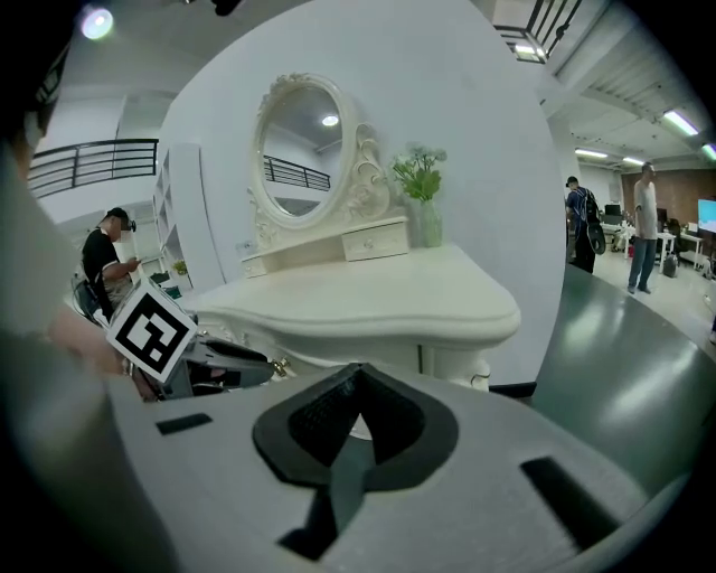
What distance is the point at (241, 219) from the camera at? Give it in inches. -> Approximately 31.3 in.
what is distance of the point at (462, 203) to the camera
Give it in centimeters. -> Maybe 42.3 cm.
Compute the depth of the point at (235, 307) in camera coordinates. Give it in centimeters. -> It's about 26.5 cm away.
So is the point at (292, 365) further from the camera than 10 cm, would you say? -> yes
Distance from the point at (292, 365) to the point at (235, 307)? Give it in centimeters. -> 15.3 cm
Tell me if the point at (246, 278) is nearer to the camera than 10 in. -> no
